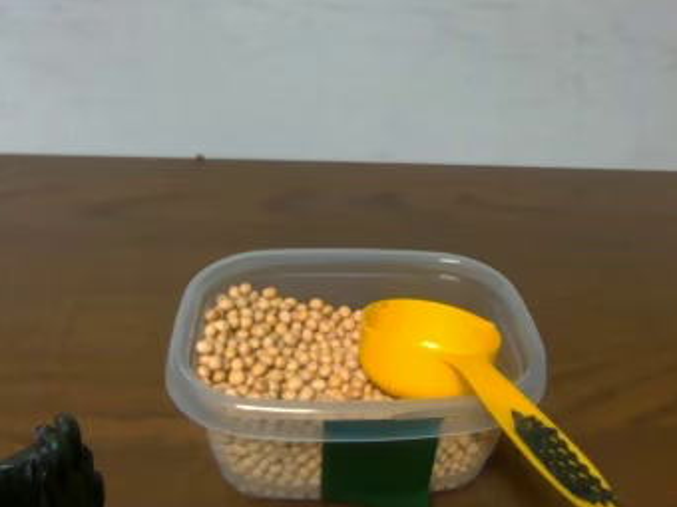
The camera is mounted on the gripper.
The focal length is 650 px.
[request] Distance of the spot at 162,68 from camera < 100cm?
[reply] yes
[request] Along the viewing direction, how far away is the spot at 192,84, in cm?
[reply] 57.2cm
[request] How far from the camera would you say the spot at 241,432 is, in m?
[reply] 0.242m
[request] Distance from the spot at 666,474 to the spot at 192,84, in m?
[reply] 0.468m
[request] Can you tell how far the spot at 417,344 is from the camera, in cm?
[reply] 28.4cm
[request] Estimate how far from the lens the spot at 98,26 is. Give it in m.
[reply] 0.544m
